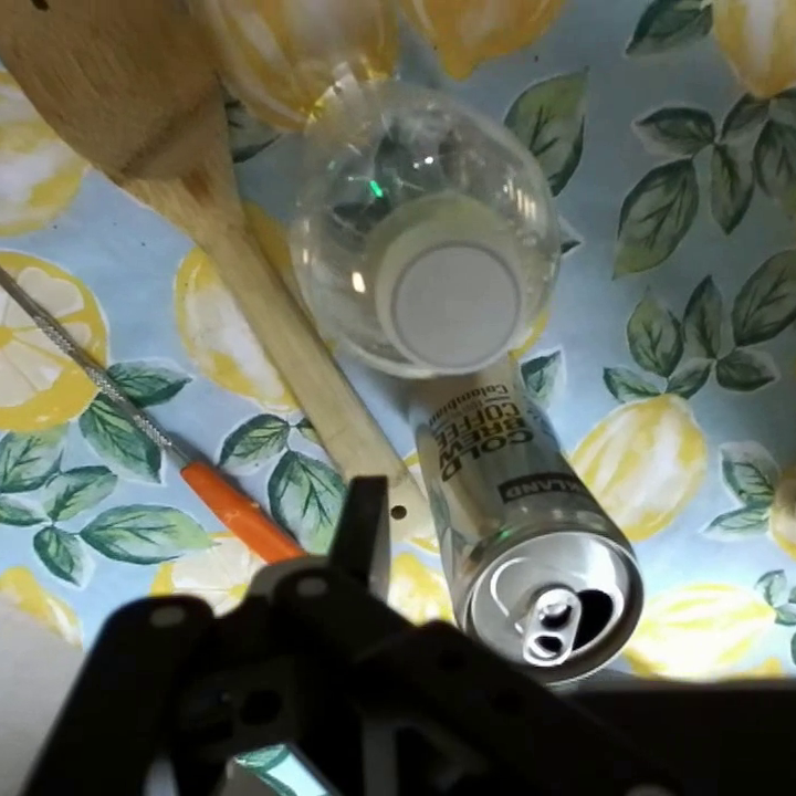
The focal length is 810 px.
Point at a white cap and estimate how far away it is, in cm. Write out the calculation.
Location: (451, 294)
Edge pixels: (378, 319), (522, 299)
Apparent span = √((522 - 378)² + (319 - 299)²) = 145 px
Actual span ≈ 2.7 cm
Depth = focal length × actual span / apparent span = 810 × 2.7 / 145 = 15.1 cm
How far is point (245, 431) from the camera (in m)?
0.362
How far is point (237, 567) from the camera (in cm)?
39.0
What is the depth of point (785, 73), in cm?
33.4
